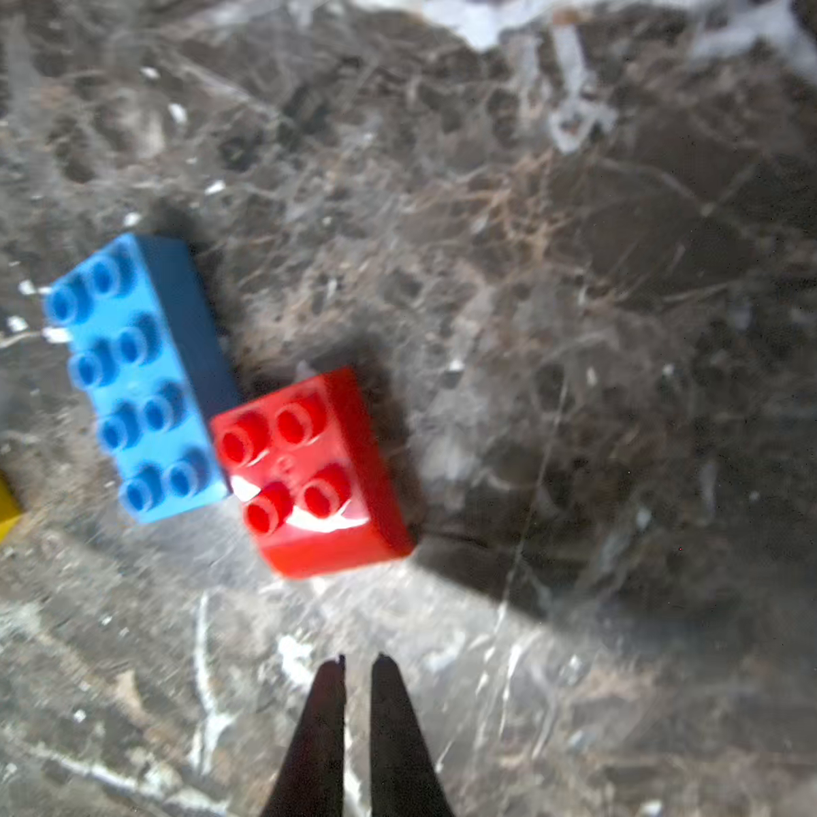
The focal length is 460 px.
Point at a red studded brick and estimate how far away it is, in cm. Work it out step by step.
Pixel: (311, 470)
Opposite edges: (277, 390), (342, 571)
Span in the image = √((342 − 277)² + (571 − 390)²) = 192 px
Actual span ≈ 4.2 cm
Depth = focal length × actual span / span in the image = 460 × 4.2 / 192 = 10.1 cm
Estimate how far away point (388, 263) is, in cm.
10.7
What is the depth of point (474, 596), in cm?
11.6
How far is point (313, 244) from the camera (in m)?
0.112
